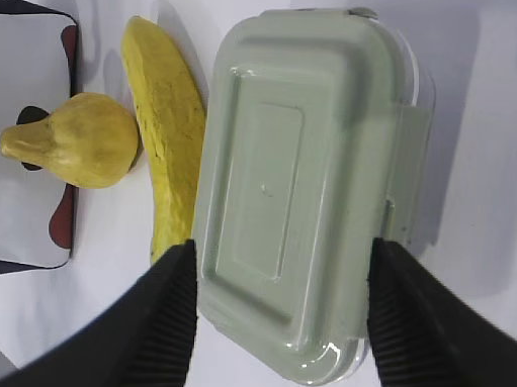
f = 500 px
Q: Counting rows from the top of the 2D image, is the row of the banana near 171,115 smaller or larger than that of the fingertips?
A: The row number is smaller for the banana near 171,115.
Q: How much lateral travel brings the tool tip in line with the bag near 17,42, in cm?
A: Maybe 22.0 centimeters left.
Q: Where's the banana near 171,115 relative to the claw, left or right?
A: That's left.
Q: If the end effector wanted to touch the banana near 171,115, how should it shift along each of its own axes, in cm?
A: You'd move 6.5 centimeters left, 2.6 centimeters down and 20.4 centimeters forward.
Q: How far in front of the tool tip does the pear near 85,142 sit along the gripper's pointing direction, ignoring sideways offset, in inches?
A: Something like 9.3 inches.
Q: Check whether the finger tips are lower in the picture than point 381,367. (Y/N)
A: N.
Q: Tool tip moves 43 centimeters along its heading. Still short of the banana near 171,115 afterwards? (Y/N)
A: N
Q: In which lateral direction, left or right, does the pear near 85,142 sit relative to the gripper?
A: Pretty sure it's left.
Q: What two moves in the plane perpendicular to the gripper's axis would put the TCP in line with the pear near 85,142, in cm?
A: To center the pear near 85,142 on the tool axis, the gripper moves 13.5 centimeters left and 5.6 centimeters down.
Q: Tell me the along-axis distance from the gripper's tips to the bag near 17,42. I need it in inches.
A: Close to 13.7 inches.
